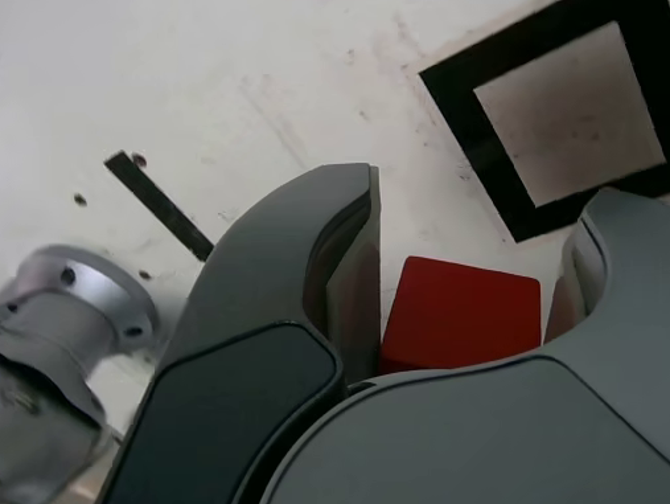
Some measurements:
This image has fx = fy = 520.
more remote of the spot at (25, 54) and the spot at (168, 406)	the spot at (25, 54)
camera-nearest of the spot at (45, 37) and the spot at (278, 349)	the spot at (278, 349)
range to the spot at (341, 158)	26 cm
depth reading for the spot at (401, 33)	21 cm
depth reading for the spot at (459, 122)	23 cm
